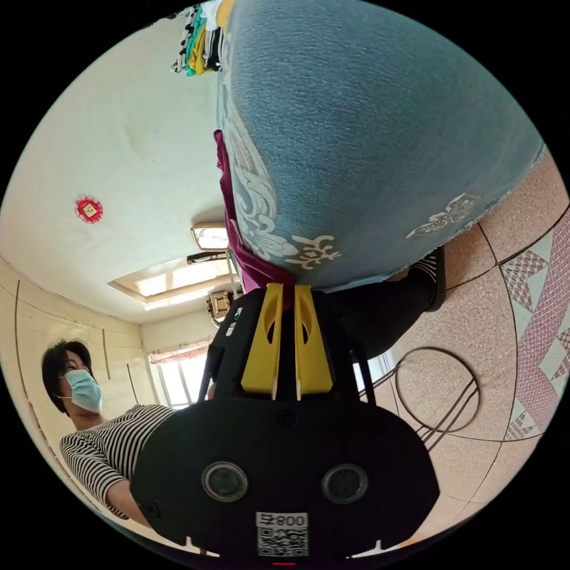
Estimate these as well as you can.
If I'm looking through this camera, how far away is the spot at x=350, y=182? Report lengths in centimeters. Approx. 7.3 centimeters.
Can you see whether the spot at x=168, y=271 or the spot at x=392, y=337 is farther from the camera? The spot at x=168, y=271.
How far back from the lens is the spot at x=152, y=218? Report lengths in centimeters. Approx. 101.9 centimeters.
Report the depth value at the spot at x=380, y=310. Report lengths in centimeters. Approx. 26.9 centimeters.
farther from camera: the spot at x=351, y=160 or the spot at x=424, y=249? The spot at x=424, y=249.
